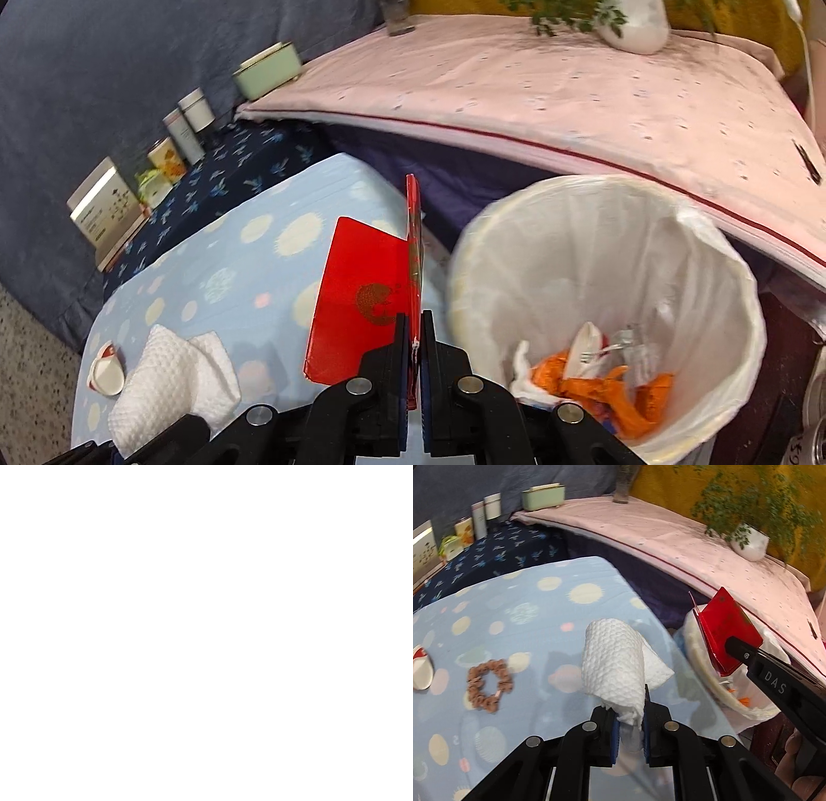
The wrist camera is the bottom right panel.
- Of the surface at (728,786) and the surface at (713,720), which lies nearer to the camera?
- the surface at (728,786)
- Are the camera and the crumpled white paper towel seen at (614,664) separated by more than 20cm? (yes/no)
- no
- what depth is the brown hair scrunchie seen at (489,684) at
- around 19.7cm
